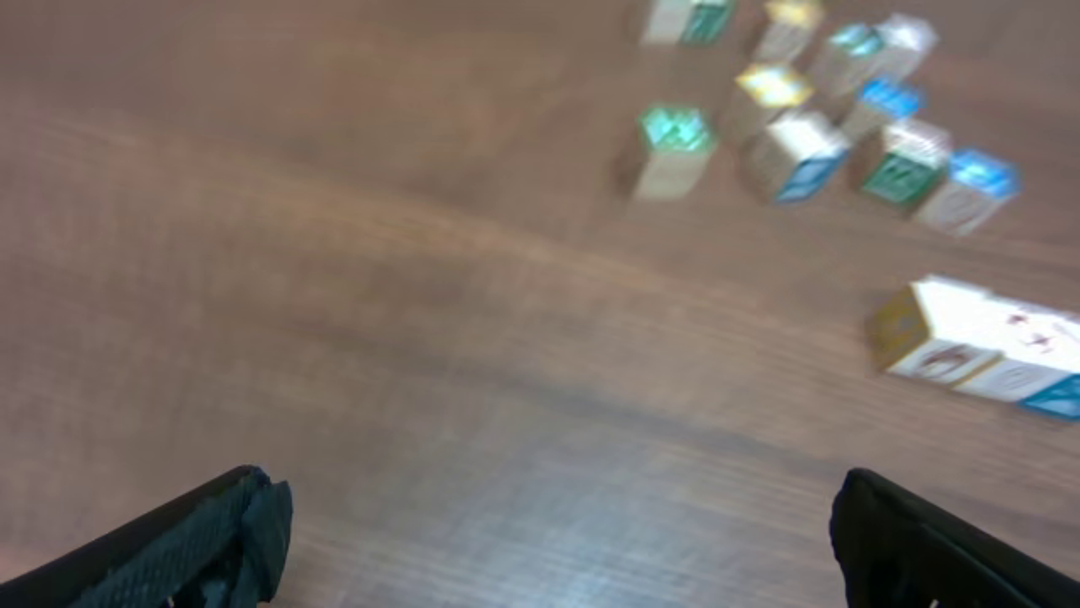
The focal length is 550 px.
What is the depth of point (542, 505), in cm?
17.1
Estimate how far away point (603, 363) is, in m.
0.208
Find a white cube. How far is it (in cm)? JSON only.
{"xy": [773, 90], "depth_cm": 30.1}
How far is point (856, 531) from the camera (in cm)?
8.6
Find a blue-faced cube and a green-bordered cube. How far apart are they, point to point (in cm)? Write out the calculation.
Blue-faced cube: pixel (797, 154), depth ≈ 27.0 cm
Green-bordered cube: pixel (905, 154), depth ≈ 29.1 cm
Gap across the image ≈ 6.9 cm
Depth gap = 29.1 - 27.0 = 2.1 cm
Total distance = √(gap across the image² + depth gap²) = √(6.9² + 2.1²) = 7.2 cm
